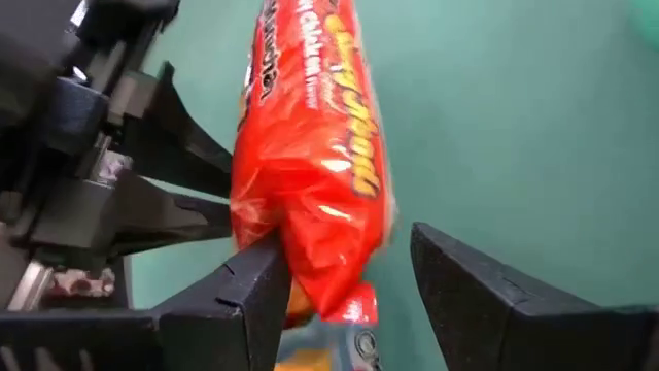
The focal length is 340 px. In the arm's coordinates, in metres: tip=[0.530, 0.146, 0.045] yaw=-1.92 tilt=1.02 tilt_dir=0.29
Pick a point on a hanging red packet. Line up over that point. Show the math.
Hanging red packet: at (308, 164)
Spot straight below the gripper: (423, 259)
Offset right in the image ≈ 0.012 m (as if seen from straight overhead; perspective puts the point's pixel left of the landing spot)
Offset up in the image ≈ 0.012 m
Image right, in the arm's axes = (cos(yaw), sin(yaw)) = (cos(-1.92), sin(-1.92)) = (-0.342, -0.940)
Image up, in the arm's axes = (-sin(yaw), cos(yaw)) = (0.940, -0.342)
Move = offset right × image right + offset up × image up = 0.012 × (-0.342, -0.940) + 0.012 × (0.940, -0.342) = (0.007, -0.015) m
New position = tip + move = (0.530, 0.146) + (0.007, -0.015) = (0.537, 0.131) m
Distance to move = √(0.007² + (-0.015)²) = 0.017 m
Lined up already (within 0.02 m)? 0.017 < 0.02, so yes
